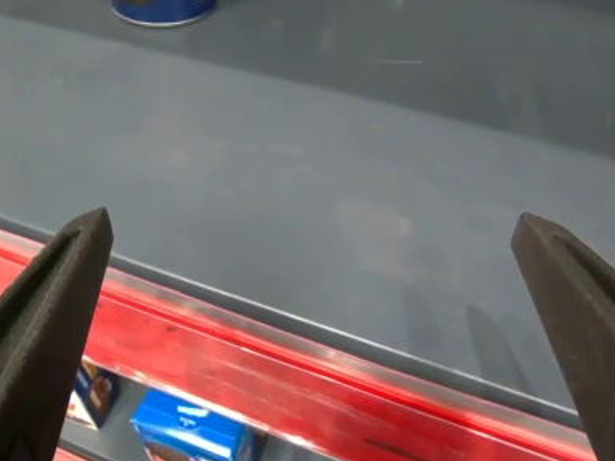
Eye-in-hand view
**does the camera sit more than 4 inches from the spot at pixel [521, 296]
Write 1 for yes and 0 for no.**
1

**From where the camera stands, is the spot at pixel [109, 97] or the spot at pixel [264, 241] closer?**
spot at pixel [264, 241]

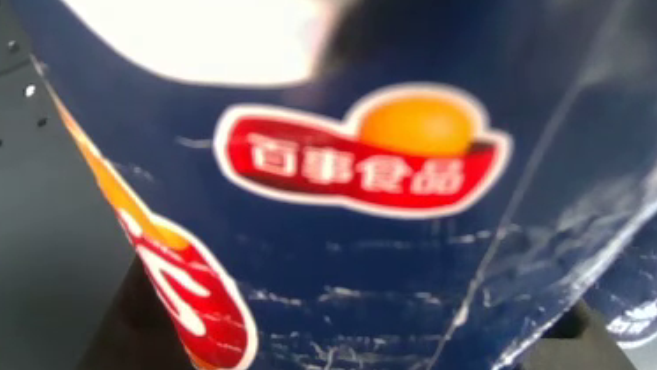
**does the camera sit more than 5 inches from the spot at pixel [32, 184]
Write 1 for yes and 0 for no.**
1

